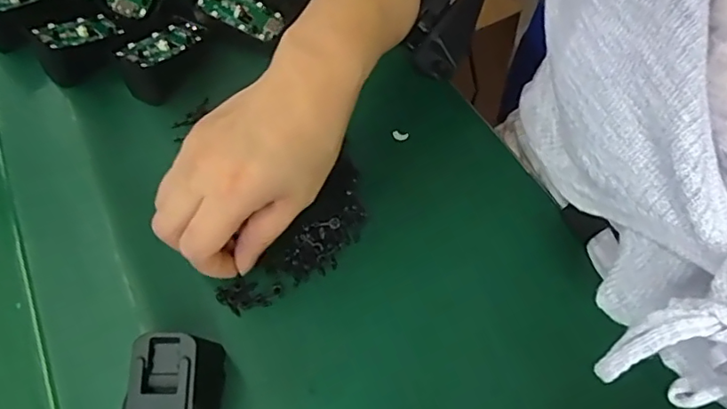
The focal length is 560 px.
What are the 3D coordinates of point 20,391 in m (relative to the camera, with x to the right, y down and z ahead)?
(-0.185, 0.100, 0.305)

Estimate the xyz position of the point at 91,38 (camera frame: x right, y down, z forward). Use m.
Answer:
(-0.195, -0.119, 0.392)

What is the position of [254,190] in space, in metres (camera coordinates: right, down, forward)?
(-0.053, -0.007, 0.269)

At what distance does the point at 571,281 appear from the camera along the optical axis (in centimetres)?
31.1

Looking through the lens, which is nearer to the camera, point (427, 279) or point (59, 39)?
point (427, 279)

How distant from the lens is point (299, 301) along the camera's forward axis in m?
0.317

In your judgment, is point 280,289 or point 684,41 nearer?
point 684,41

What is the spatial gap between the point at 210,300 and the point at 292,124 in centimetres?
11.4

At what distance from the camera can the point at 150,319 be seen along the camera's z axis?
30.6 centimetres

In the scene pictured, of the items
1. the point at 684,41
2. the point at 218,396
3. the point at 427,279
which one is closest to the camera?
the point at 684,41

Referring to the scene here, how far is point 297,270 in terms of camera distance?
1.061ft

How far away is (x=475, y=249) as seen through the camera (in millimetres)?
330

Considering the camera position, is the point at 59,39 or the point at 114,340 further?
the point at 59,39

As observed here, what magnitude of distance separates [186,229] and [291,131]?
73 mm

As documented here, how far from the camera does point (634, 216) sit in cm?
21.4

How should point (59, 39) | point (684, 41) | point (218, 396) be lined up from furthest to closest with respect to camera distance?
point (59, 39), point (218, 396), point (684, 41)

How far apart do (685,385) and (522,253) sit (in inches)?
5.13

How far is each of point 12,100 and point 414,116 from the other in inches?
11.53

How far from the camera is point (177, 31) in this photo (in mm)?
402

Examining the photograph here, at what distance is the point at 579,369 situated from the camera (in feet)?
0.953

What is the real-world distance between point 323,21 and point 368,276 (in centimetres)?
14.5

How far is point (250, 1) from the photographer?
41.1 centimetres

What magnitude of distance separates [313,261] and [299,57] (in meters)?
0.118
